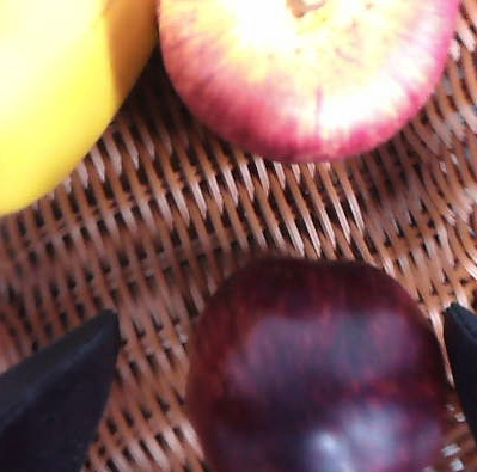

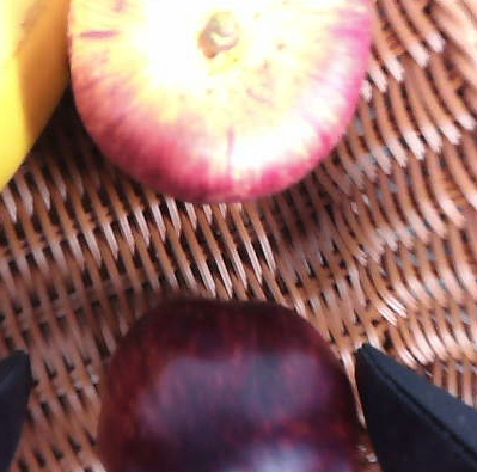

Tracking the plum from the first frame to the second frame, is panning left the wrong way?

no

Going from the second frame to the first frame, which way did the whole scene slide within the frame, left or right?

right

